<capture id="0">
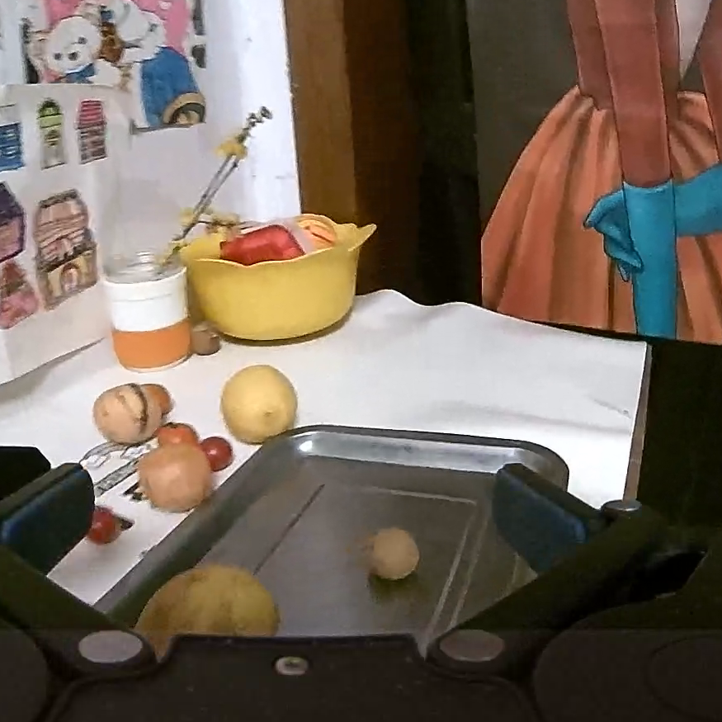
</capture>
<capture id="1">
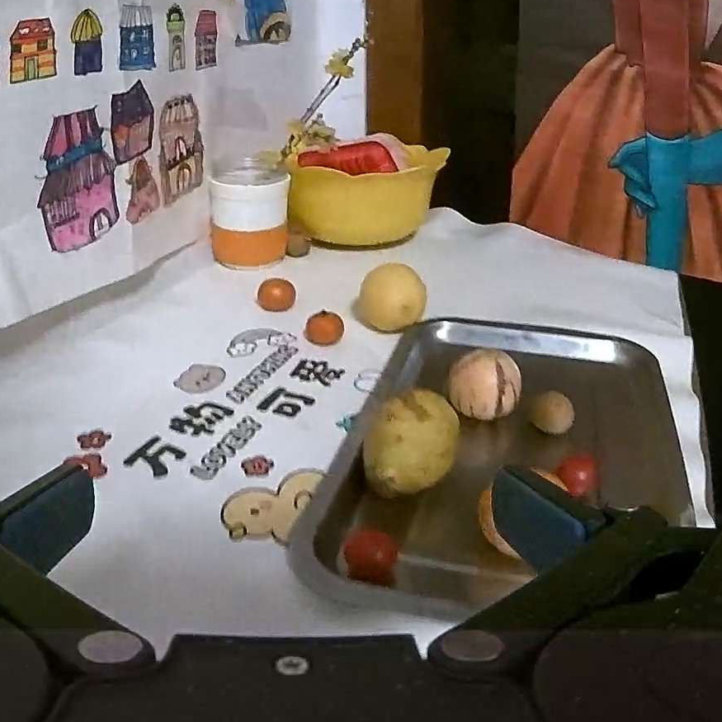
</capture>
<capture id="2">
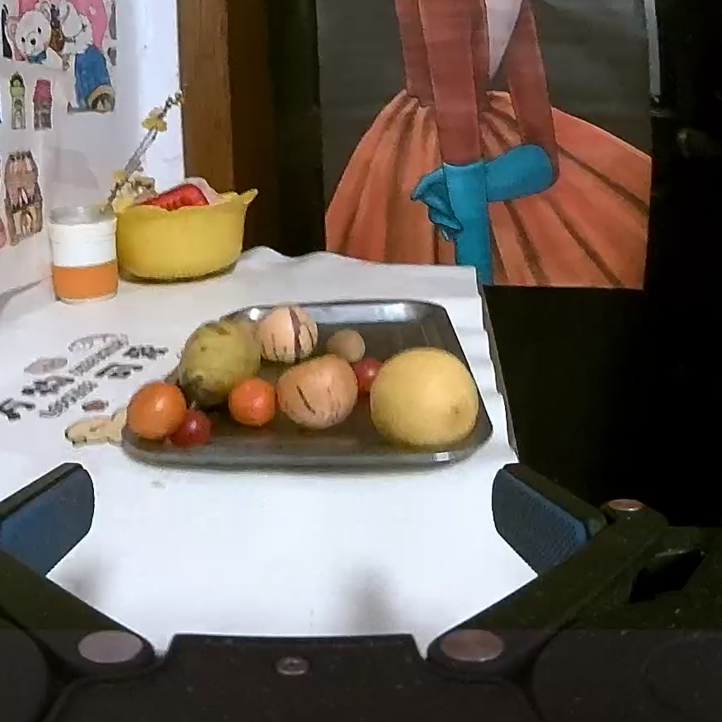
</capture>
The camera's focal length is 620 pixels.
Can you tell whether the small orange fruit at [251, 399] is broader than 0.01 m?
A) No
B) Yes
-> B
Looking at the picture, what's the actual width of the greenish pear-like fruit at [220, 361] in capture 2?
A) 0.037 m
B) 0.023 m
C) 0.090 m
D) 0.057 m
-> D
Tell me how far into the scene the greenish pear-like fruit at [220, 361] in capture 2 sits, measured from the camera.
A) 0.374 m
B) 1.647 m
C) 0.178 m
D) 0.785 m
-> A
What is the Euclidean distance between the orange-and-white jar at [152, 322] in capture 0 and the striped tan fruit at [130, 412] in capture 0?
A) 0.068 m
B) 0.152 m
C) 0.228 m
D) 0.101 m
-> B
